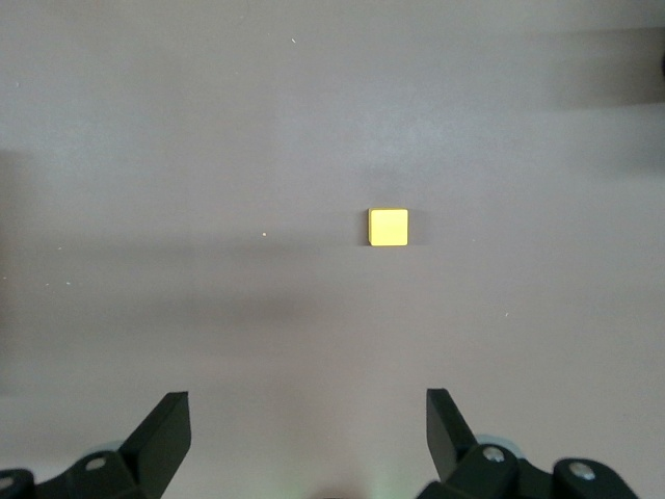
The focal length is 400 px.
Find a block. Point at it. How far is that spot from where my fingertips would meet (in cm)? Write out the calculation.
Where the fingertips would meet: pixel (308, 397), depth ≈ 16.4 cm
Block: pixel (389, 222), depth ≈ 54.7 cm
Forward = object depth − fingertip depth = 54.7 − 16.4 = 38.3 cm
Right of the fingertips ≈ 8.4 cm
Down from the fingertips ≈ -9.8 cm
Straight-line distance = √(forward² + right² + down²) = √(38.3² + 8.4² + (-9.8)²) = 40.4 cm
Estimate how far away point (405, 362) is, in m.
0.633
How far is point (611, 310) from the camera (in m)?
0.612
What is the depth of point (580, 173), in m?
0.576
